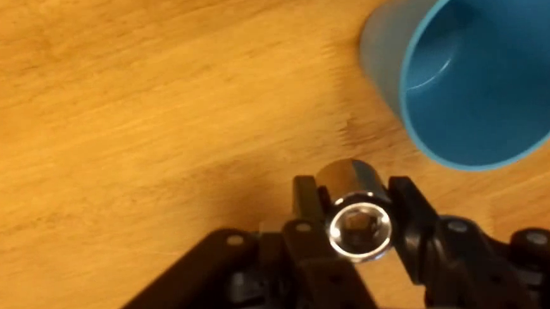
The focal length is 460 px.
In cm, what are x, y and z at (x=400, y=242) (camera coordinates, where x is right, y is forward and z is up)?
(4.3, 15.7, -3.0)

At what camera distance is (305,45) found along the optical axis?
242 mm

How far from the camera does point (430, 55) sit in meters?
0.249

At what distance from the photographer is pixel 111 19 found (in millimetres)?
225

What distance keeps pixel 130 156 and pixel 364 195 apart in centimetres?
14.5

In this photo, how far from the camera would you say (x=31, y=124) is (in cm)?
23.8

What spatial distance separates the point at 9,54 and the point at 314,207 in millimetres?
174

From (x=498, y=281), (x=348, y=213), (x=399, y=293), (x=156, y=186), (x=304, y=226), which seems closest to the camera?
(x=498, y=281)

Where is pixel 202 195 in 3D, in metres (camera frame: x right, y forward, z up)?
(-0.041, 0.266, -0.024)

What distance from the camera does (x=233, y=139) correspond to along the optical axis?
256 millimetres

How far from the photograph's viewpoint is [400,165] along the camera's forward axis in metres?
0.276

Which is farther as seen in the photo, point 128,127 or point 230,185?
point 230,185

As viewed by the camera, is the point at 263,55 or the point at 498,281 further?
the point at 263,55

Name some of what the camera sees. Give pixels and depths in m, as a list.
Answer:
- blue cup [391,50]: 0.182 m

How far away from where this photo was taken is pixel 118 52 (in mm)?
231

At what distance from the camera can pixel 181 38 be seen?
0.233m

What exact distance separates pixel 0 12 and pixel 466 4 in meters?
0.222

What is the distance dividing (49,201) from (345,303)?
0.705 feet
